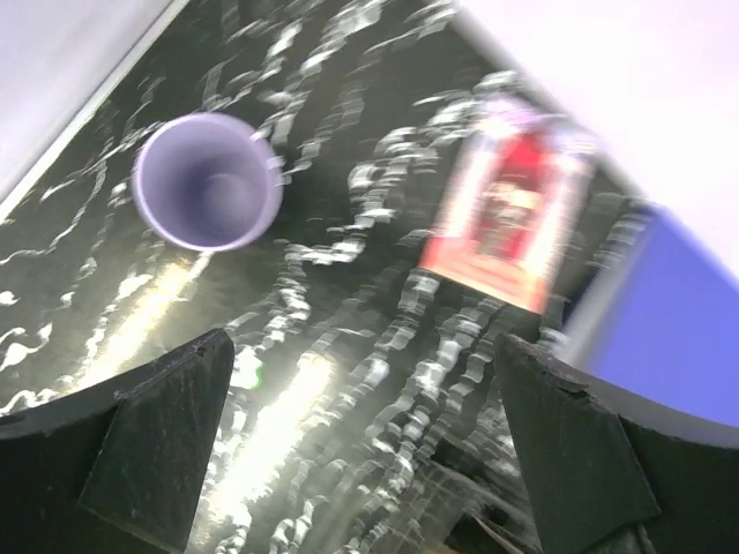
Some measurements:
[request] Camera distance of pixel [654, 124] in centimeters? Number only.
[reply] 41.4
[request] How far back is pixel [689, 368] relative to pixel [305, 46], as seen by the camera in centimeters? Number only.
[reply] 6.3
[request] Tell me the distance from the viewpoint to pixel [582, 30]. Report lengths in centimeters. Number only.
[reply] 37.7
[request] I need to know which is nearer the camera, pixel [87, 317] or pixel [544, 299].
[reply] pixel [87, 317]
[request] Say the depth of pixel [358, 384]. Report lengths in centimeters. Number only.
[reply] 44.7
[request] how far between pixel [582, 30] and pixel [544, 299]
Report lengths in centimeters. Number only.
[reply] 25.8
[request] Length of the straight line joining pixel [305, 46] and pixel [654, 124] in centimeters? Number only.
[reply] 33.3
